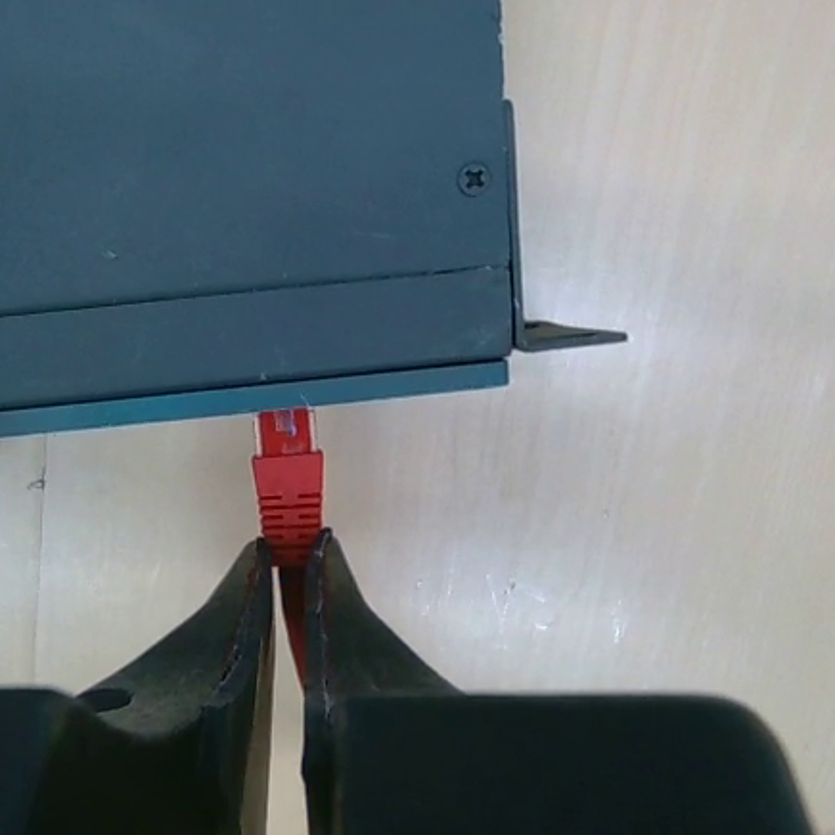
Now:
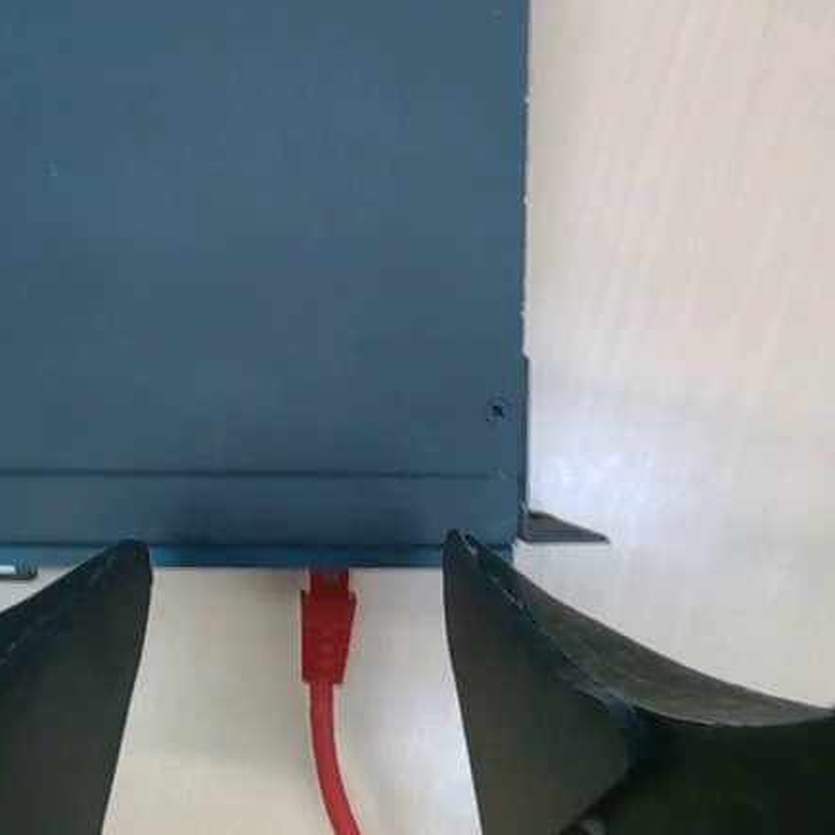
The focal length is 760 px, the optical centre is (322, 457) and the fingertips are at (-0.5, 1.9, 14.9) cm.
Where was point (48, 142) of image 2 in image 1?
out of view
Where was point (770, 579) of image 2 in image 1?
[818, 373]
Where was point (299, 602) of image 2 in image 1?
[251, 461]
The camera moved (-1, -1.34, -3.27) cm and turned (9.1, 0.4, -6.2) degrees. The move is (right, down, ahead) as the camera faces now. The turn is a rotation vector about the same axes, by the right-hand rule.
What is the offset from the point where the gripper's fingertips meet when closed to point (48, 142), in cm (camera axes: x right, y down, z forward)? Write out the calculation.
In image 1: out of view, so can't triangulate
Depth by eye ≈ 15.7 cm
Right of the camera = (x − centre x) × depth ÷ focal length = (48 − 322) × 15.7 ÷ 760 = -5.7 cm
Down from the camera = (y − centre y) × depth ÷ focal length = (142 − 457) × 15.7 ÷ 760 = -6.5 cm
Offset = (right, down, depth) − fingertips = (-5.7, -6.5, 15.7) − (-0.5, 1.9, 14.9) = (-5.2, -8.4, 0.8) cm
Between the fingers? no
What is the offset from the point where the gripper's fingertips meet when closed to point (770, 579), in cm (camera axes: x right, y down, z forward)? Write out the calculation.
In image 1: (818, 373)
Lens distortion: small
Corrected for the turn = (818, 373) rotated by (-9.1, -0.4, 6.2) degrees = (810, 547)
Disparity in x = 810 − 770 = 40 px
Pixels from centre = 810 − 322 = 488 px
Depth = (focal length × move right − pixels from centre × move ahead) ÷ disparity = (760 × (-1) − 488 × (-3.27)) ÷ 40 = (-760 − (-1595.76)) ÷ 40 = 835.76 ÷ 40 = 20.9 cm
Right of the camera ≈ 12.5 cm
Down from the camera ≈ 3.4 cm
Offset = (right, down, depth) − fingertips = (12.5, 3.4, 20.9) − (-0.5, 1.9, 14.9) = (13.0, 1.5, 6.0) cm
Between the fingers? no
